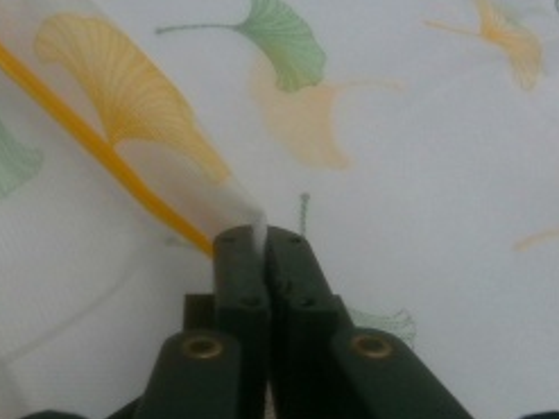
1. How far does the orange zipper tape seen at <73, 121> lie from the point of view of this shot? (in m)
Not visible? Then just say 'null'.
Roughly 0.122 meters.
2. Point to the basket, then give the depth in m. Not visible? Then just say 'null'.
null
